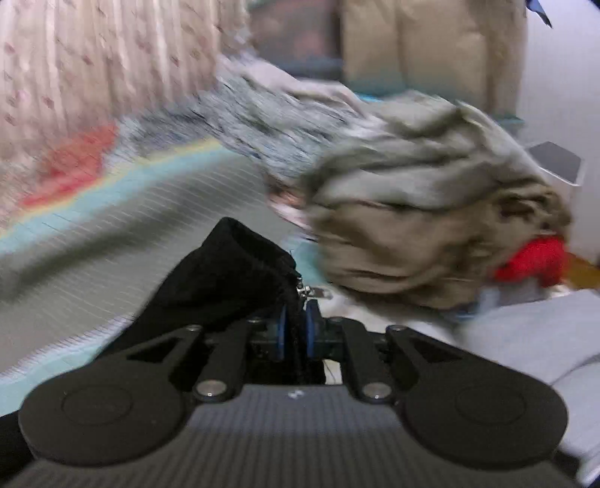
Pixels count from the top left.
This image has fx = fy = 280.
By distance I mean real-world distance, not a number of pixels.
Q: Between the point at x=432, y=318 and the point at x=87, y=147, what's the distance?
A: 104.2 cm
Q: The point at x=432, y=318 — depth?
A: 27.6 cm
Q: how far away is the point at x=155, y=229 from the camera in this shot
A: 45.7 cm
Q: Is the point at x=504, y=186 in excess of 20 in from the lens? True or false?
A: false
